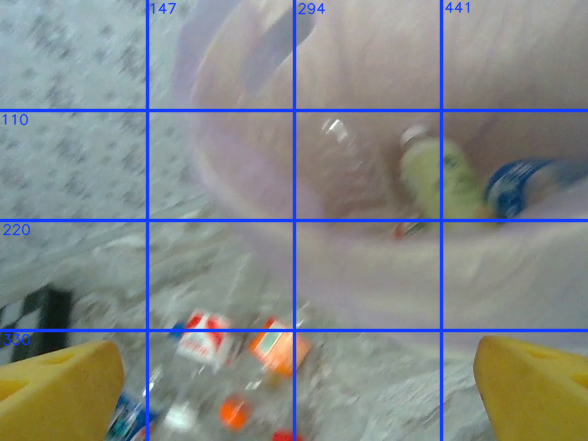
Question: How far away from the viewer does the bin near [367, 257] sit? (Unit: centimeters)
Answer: 12.0 cm

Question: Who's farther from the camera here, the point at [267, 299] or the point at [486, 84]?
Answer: the point at [267, 299]

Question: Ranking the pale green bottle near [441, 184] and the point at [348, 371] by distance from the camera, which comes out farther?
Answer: the point at [348, 371]

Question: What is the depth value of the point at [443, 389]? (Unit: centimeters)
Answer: 34.4 cm

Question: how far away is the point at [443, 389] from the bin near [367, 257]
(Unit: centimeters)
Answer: 29.5 cm

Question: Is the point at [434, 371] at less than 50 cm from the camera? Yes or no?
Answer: yes

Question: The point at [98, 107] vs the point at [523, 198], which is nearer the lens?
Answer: the point at [523, 198]

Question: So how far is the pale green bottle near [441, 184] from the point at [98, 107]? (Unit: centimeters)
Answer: 43.4 cm

